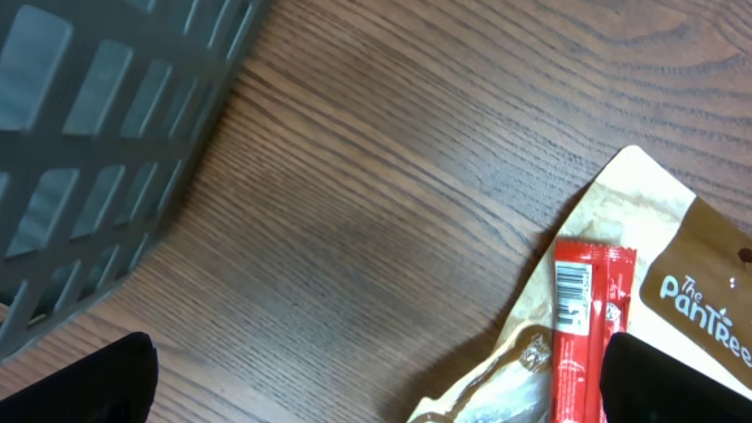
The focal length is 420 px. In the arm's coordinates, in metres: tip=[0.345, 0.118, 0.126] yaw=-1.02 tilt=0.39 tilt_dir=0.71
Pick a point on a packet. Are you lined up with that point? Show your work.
Packet: at (707, 311)
Where the gripper would land: (387, 254)
Offset right in the picture ≈ 0.151 m
Offset up in the picture ≈ -0.020 m
Picture right, in the arm's axes = (cos(yaw), sin(yaw)) = (cos(-1.02), sin(-1.02)) = (0.523, -0.852)
Picture up, in the arm's axes = (-sin(yaw), cos(yaw)) = (0.852, 0.523)
Move = offset right · picture right + offset up · picture up = 0.151 · (0.523, -0.852) + (-0.020) · (0.852, 0.523) = (0.062, -0.139) m
New position = tip + move = (0.345, 0.118) + (0.062, -0.139) = (0.407, -0.021) m
Distance to move = √(0.062² + (-0.139)²) = 0.152 m
Lined up (within 0.02 m)? 0.152 ≥ 0.02, so no
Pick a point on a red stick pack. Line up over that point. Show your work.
Red stick pack: at (595, 266)
Where the gripper would land: (387, 254)
Offset right in the picture ≈ 0.096 m
Offset up in the picture ≈ 0.001 m
Picture right, in the arm's axes = (cos(yaw), sin(yaw)) = (cos(-1.02), sin(-1.02)) = (0.523, -0.852)
Picture up, in the arm's axes = (-sin(yaw), cos(yaw)) = (0.852, 0.523)
Move = offset right · picture right + offset up · picture up = 0.096 · (0.523, -0.852) + 0.001 · (0.852, 0.523) = (0.051, -0.081) m
New position = tip + move = (0.345, 0.118) + (0.051, -0.081) = (0.396, 0.037) m
Distance to move = √(0.051² + (-0.081)²) = 0.096 m
Lined up to begin with (within 0.02 m)? 0.096 ≥ 0.02, so no
